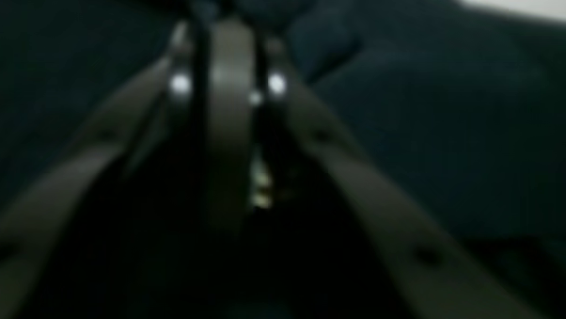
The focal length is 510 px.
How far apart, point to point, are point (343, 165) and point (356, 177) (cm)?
Just about 0.4 cm.
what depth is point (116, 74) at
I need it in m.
I'd estimate 0.168 m.
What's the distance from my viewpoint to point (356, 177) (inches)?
Roughly 3.2 in from the viewpoint.
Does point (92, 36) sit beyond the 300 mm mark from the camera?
No
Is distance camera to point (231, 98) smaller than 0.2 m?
Yes
